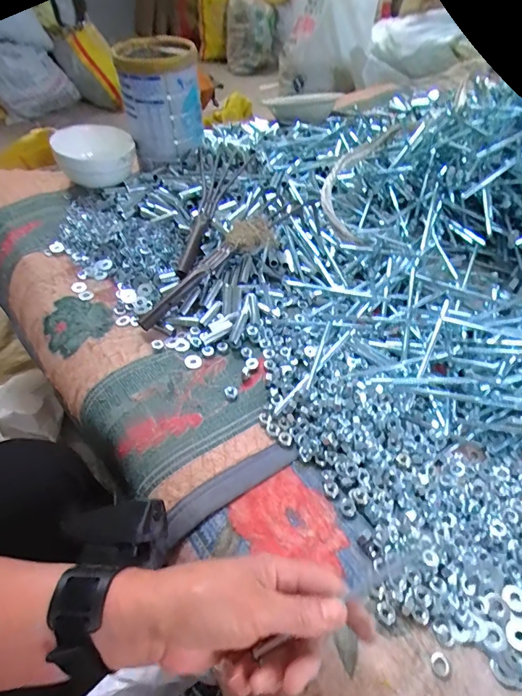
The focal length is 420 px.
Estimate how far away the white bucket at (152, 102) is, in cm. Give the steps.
Edges: (146, 37), (174, 162)
Real size: about 21.7 cm
Size in the image = sqrt((174 - 146)^2 + (162 - 37)^2) = 128 px
Distance = focal length * real size / size in the image = 420 * 21.7 / 128 = 71.2 cm
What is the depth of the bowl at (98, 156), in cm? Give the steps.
Edges: (53, 156), (136, 156)
Real size: about 13.9 cm
Size in the image = 136 - 53 = 83 px
Distance = focal length * real size / size in the image = 420 * 13.9 / 83 = 70.3 cm
